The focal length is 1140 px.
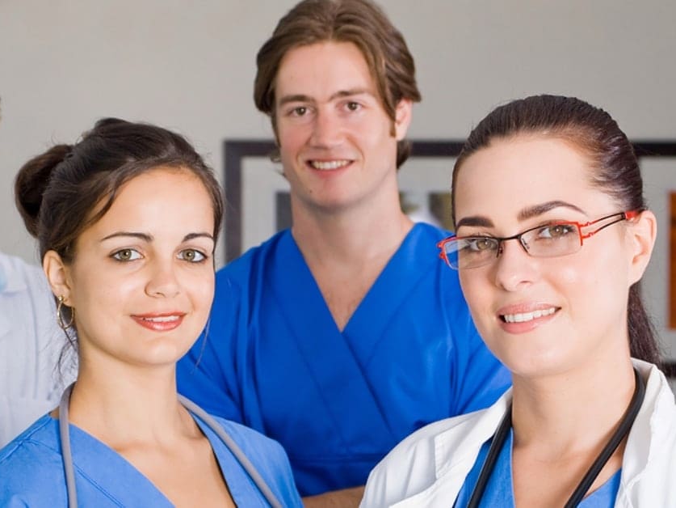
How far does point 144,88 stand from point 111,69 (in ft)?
0.41

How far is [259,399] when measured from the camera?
238 centimetres

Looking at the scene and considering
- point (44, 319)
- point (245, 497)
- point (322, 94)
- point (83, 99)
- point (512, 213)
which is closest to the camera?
point (512, 213)

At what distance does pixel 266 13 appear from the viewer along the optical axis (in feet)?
12.7

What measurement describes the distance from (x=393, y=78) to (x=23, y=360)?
115cm

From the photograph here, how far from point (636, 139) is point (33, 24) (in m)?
2.12

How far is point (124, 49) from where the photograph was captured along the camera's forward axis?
3833mm

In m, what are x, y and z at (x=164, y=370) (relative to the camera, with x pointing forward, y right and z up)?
(1.87, -0.29, -0.19)

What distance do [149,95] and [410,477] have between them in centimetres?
239

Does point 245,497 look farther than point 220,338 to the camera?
No

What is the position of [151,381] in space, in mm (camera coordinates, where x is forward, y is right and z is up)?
(1860, -307, -209)

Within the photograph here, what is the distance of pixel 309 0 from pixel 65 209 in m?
0.87

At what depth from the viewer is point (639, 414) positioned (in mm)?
1573

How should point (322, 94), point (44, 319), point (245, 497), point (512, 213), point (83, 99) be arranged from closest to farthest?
point (512, 213)
point (245, 497)
point (322, 94)
point (44, 319)
point (83, 99)

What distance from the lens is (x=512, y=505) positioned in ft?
5.39

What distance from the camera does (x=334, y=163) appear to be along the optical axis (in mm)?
2372

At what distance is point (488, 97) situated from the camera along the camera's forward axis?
13.0 feet

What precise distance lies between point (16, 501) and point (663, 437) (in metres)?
0.91

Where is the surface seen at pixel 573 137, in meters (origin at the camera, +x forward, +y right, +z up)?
(1.61, 0.33, 0.16)

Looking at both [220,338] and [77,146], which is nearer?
[77,146]

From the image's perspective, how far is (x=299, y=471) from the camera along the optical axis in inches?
92.8

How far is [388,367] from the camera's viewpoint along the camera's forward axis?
2.38 m

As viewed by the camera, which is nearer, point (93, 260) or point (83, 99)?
point (93, 260)
